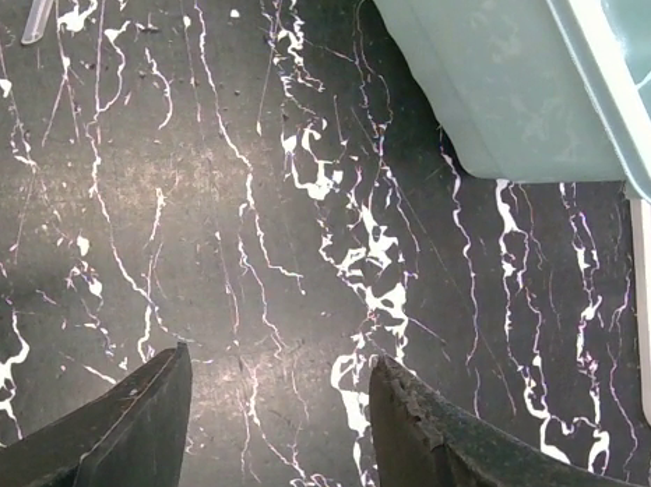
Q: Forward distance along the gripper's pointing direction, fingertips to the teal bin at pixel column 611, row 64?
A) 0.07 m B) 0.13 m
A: B) 0.13 m
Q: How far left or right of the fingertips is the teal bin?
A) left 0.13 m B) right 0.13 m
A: B) right 0.13 m
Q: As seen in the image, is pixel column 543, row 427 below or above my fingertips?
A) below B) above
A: A) below
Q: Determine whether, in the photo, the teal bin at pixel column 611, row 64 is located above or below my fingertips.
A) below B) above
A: B) above
